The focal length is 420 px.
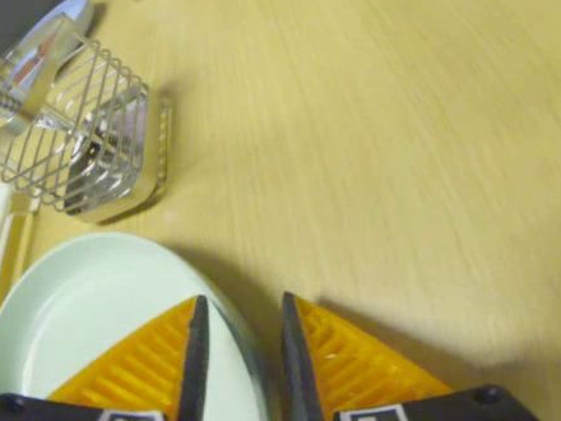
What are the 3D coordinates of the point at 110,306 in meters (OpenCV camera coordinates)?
(-0.089, 0.063, 0.207)

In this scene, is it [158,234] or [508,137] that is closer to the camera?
[508,137]

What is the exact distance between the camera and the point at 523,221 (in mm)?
134

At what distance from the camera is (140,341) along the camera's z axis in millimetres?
117

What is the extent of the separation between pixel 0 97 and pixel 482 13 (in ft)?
0.764

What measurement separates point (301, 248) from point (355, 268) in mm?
26

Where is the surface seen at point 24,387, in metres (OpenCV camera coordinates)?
(-0.158, 0.142, 0.211)

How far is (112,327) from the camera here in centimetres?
20.1

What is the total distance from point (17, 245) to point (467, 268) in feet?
1.038

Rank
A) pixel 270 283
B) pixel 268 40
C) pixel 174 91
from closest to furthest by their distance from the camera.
1. pixel 270 283
2. pixel 268 40
3. pixel 174 91

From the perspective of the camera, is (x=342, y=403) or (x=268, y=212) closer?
(x=342, y=403)

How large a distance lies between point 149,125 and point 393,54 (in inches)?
5.84

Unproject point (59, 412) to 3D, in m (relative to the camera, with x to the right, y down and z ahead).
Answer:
(-0.046, 0.054, 0.072)

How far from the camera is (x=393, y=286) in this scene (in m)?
0.150

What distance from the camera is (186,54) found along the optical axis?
282mm

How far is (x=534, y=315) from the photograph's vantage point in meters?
0.120

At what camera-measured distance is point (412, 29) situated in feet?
0.628

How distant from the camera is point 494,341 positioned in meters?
0.124

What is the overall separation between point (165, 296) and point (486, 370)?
0.469 ft

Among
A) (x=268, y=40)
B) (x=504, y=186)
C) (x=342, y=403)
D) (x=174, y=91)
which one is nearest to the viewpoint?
(x=342, y=403)

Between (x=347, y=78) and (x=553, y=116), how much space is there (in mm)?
105

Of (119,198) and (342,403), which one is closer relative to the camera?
(342,403)

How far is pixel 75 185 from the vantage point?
0.719 feet
